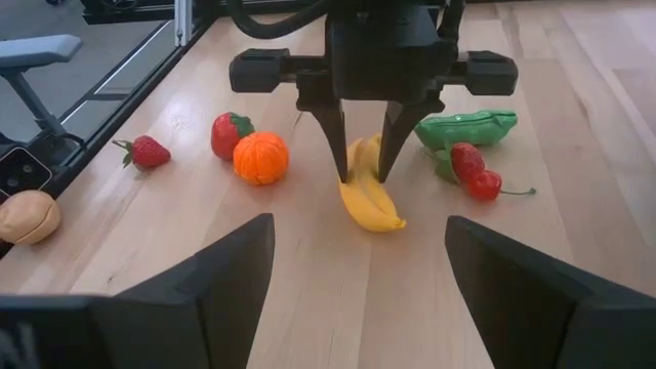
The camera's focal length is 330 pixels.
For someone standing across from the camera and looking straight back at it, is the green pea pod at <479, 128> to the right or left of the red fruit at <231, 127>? left
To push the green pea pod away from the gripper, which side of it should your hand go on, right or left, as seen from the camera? left
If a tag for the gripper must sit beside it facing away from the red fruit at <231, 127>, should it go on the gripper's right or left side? right
